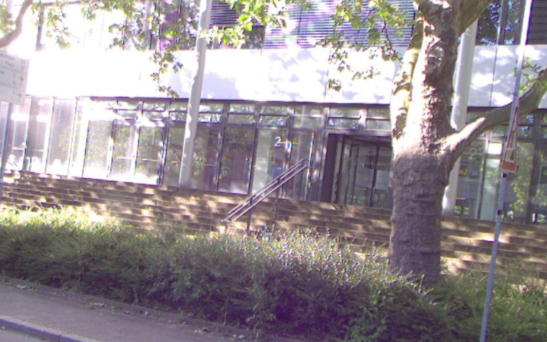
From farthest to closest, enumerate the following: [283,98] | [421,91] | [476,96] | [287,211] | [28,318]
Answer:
[283,98]
[476,96]
[287,211]
[421,91]
[28,318]

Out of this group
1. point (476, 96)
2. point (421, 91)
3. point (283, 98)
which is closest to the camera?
point (421, 91)

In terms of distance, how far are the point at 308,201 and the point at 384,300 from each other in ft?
34.8

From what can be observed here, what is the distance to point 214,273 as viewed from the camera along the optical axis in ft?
30.3

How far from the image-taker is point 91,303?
9.98m

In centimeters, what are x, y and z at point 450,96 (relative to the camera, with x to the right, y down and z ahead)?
(215, -87, 902)

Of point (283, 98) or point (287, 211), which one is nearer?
point (287, 211)

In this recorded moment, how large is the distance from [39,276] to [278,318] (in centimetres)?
412

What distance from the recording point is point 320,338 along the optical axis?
865 centimetres

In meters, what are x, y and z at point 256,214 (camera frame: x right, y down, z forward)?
(-0.44, 1.07, 17.84)

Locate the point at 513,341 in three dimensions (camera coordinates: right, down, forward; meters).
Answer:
(2.59, 1.79, 7.85)

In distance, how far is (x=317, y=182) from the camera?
903 inches

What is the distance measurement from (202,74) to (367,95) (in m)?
5.28

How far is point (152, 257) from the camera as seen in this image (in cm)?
968

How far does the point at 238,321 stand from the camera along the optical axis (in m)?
9.11

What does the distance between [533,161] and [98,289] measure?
72.1ft

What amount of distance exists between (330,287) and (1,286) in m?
5.27

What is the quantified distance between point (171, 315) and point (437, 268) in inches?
139

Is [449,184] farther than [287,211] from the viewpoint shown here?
No

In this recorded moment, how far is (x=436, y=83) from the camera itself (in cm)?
892

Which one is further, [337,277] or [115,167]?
[115,167]

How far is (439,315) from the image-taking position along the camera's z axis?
8.03 meters

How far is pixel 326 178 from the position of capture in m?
23.1
